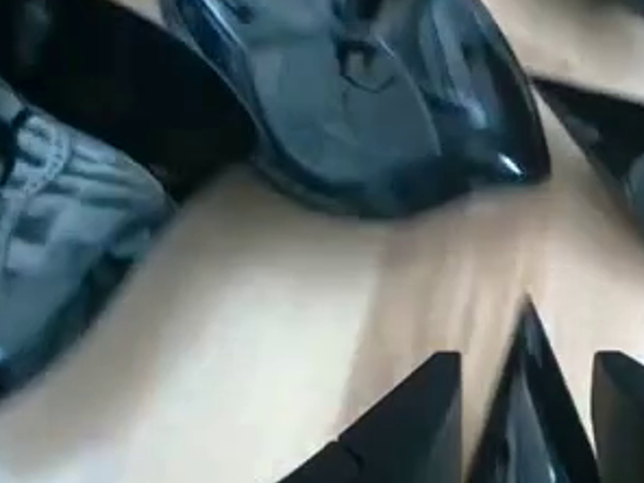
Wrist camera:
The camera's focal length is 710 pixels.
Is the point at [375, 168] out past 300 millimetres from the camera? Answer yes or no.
no
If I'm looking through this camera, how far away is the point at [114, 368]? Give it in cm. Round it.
16
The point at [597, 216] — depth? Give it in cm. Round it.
19
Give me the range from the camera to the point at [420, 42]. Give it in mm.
167
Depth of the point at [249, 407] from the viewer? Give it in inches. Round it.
6
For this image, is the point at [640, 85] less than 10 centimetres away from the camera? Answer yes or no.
no
